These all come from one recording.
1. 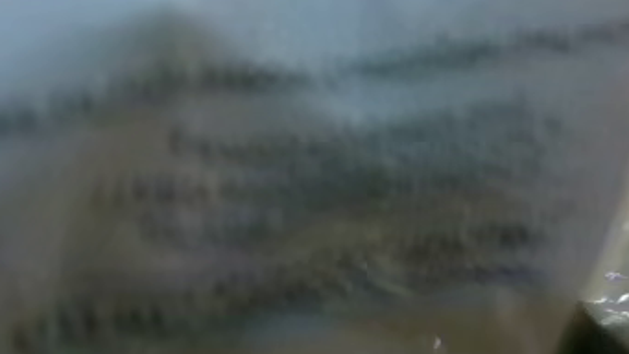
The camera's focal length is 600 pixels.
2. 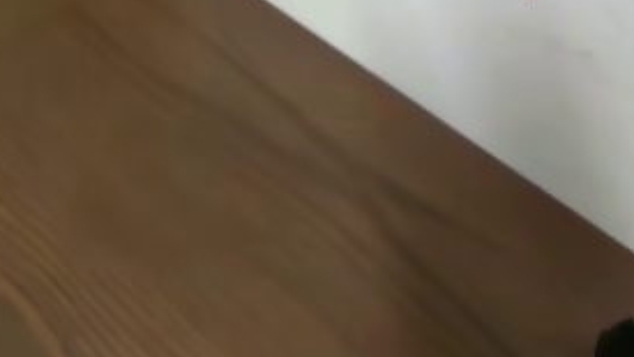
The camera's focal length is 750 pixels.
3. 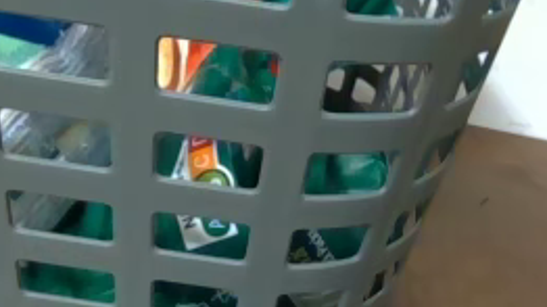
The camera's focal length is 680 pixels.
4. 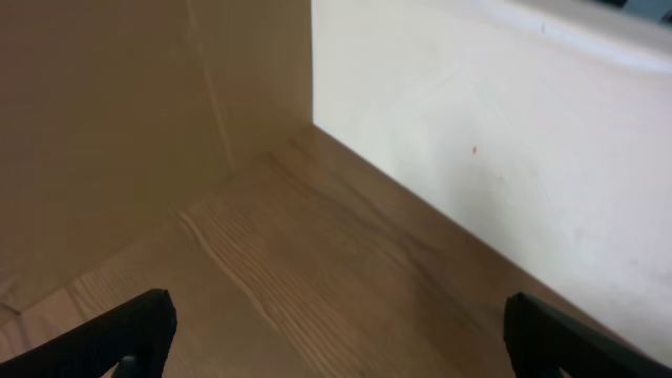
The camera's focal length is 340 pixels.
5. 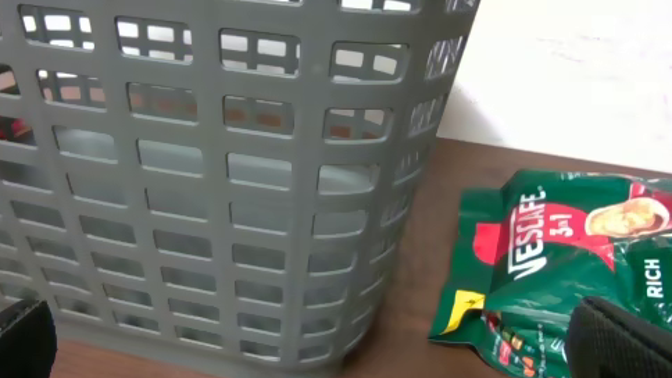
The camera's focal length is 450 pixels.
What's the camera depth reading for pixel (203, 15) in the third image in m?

The distance between the lens and pixel (203, 15) in the third image is 0.134 meters.

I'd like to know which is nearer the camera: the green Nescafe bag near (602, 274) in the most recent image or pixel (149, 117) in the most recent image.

Between pixel (149, 117) in the most recent image and the green Nescafe bag near (602, 274) in the most recent image, the nearer to the camera turns out to be pixel (149, 117) in the most recent image.

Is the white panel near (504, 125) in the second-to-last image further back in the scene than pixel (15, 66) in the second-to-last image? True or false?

True

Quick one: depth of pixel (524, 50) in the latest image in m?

Relative to the camera, pixel (524, 50) in the latest image sits at a depth of 0.536 meters.

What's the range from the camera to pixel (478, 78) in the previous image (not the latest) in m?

Judging by eye, pixel (478, 78) in the previous image (not the latest) is 0.458 meters from the camera.

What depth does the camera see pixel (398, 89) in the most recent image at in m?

The depth of pixel (398, 89) in the most recent image is 0.142 meters.

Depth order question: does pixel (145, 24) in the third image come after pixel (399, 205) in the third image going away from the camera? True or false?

False

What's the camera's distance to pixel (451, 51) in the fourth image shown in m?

Pixel (451, 51) in the fourth image shown lies at roughly 0.464 meters from the camera.

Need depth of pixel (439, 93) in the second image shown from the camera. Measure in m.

Judging by eye, pixel (439, 93) in the second image shown is 0.652 meters from the camera.

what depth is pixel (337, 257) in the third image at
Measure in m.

Looking through the camera, pixel (337, 257) in the third image is about 0.194 meters away.

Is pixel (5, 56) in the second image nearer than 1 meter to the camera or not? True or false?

True

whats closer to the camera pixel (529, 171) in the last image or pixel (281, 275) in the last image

Depth-wise, of pixel (529, 171) in the last image and pixel (281, 275) in the last image, the nearer is pixel (281, 275) in the last image.

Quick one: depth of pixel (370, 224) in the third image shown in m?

The z-distance from the camera to pixel (370, 224) in the third image shown is 0.172 meters.

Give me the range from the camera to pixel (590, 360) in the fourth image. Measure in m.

Measured from the camera, pixel (590, 360) in the fourth image is 0.063 meters away.

